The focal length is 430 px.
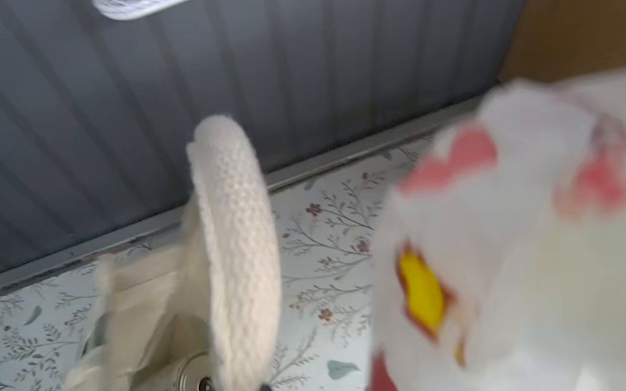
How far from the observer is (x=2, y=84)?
14.02 inches

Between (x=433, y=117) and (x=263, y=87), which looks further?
(x=433, y=117)

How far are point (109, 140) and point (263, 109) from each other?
18.7 centimetres

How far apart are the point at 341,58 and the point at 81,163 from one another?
0.330 m

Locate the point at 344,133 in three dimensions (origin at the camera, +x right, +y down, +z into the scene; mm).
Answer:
(38, -83, 617)

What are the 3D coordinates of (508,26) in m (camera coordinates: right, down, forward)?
(0.233, -0.197, 0.568)

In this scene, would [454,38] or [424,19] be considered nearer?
[424,19]

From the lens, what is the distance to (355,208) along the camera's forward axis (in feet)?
1.835

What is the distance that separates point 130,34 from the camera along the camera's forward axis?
374 mm

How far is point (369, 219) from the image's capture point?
55.0cm

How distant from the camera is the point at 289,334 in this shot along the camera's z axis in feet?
1.602

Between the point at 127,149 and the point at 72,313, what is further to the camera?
the point at 72,313

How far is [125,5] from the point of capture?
0.225 m

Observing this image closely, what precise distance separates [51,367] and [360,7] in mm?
529

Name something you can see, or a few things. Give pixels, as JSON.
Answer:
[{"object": "cream canvas tote", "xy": [128, 314]}]

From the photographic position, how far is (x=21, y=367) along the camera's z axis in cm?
48.2

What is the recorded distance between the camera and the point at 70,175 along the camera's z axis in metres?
0.476

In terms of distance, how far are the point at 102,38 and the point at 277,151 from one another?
0.280 metres
